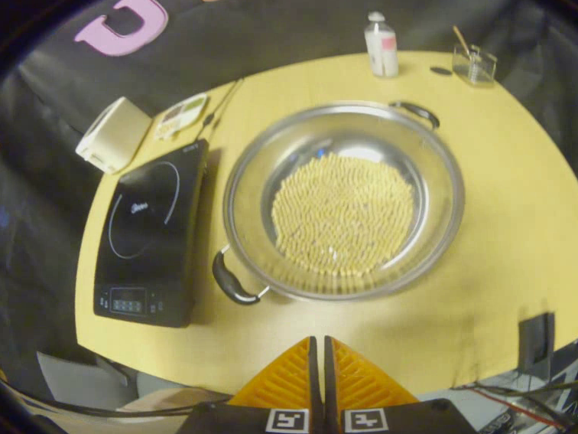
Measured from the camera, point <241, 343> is 282 mm away.
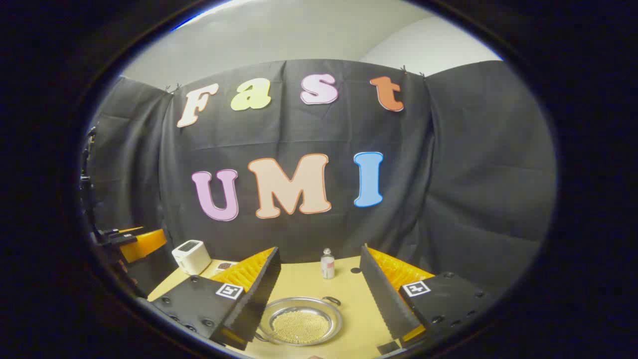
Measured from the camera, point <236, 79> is 634 mm away.
